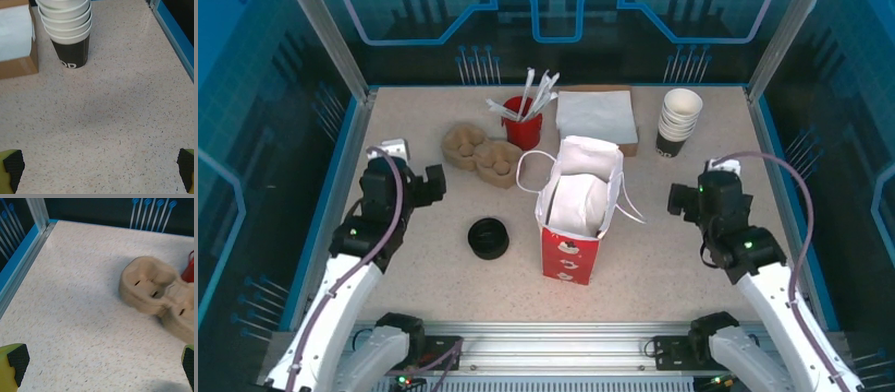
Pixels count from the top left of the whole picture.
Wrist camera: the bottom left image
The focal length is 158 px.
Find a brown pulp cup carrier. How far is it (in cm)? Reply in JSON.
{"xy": [174, 299], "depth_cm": 28.6}
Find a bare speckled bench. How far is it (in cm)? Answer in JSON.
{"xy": [74, 319], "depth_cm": 35.2}
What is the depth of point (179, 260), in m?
0.454
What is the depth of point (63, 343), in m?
0.324
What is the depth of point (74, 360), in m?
0.305
